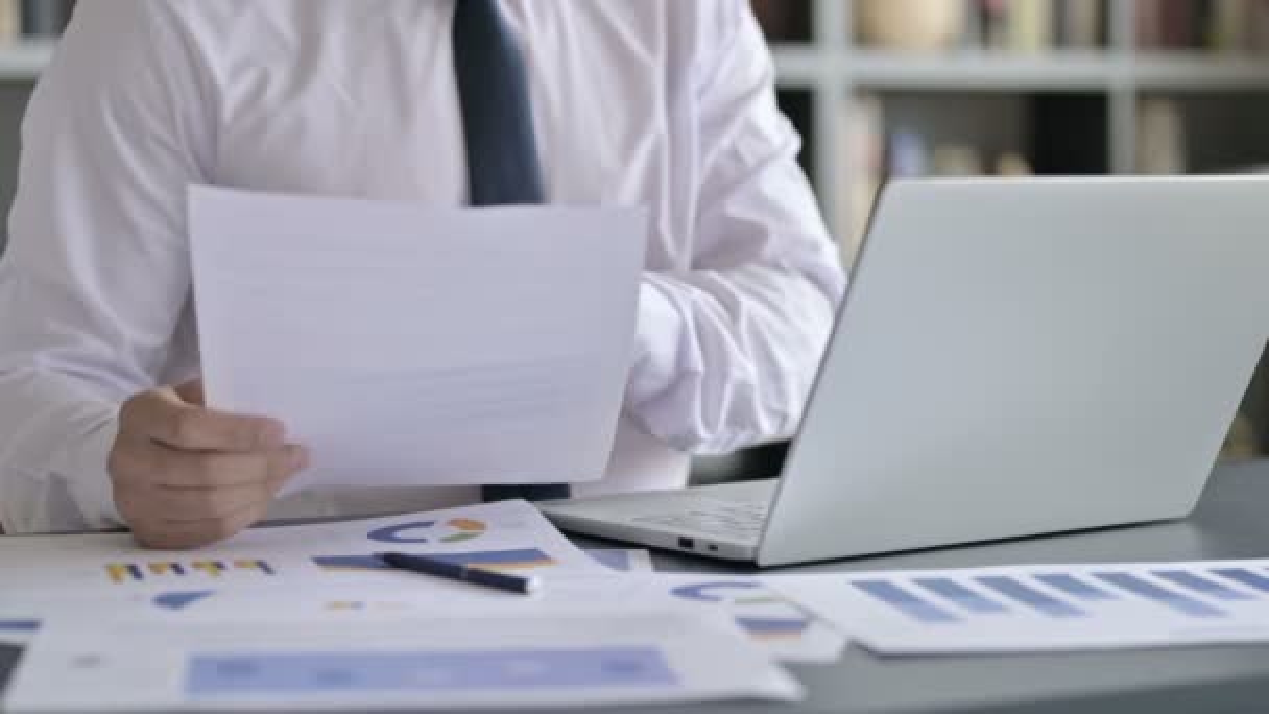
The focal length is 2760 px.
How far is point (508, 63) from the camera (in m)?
2.132
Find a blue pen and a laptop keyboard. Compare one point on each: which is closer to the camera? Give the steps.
Blue pen: pixel (462, 573), depth ≈ 158.0 cm
Laptop keyboard: pixel (714, 520), depth ≈ 175.5 cm
Depths: 158.0 < 175.5
Closer to the camera: blue pen
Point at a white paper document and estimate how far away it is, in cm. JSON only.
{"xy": [420, 332], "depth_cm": 165.8}
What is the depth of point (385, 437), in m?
1.703
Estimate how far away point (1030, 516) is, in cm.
174.0
